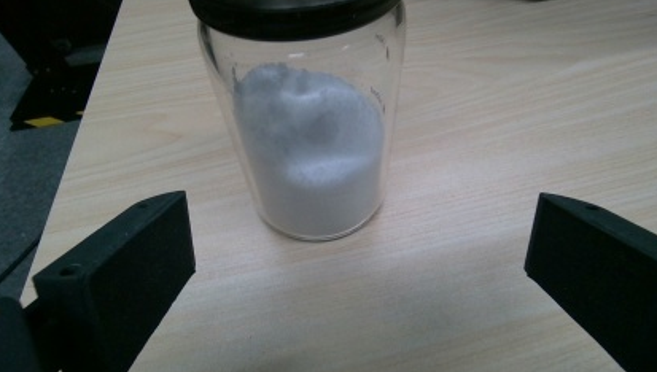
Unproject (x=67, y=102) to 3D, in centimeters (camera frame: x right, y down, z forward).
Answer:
(-78.7, -25.2, 103.1)

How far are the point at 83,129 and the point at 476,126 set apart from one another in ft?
0.77

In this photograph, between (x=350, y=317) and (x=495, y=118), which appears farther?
(x=495, y=118)

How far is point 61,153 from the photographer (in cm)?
97.9

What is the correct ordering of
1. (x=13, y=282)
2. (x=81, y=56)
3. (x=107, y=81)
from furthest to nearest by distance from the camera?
(x=81, y=56) → (x=13, y=282) → (x=107, y=81)

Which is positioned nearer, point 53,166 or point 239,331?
point 239,331

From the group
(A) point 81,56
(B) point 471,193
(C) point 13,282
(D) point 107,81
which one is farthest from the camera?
(A) point 81,56

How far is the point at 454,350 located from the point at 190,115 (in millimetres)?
191

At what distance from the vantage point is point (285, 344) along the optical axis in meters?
0.12

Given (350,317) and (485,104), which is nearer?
(350,317)

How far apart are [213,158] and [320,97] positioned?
0.11m

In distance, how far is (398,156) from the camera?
18.3 centimetres

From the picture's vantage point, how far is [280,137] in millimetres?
105

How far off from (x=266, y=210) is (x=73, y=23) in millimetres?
1400

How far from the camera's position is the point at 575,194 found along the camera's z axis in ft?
0.53

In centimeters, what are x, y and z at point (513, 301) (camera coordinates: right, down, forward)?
(7.0, 4.4, 13.1)

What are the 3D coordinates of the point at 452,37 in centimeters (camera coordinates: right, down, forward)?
(9.6, -11.5, 26.6)

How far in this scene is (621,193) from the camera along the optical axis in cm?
16.1

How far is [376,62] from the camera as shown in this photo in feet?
0.31

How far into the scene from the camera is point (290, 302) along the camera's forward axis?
134 mm

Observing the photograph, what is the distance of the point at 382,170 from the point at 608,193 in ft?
0.37

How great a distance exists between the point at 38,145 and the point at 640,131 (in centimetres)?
130.9

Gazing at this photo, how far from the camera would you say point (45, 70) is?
105.3 cm
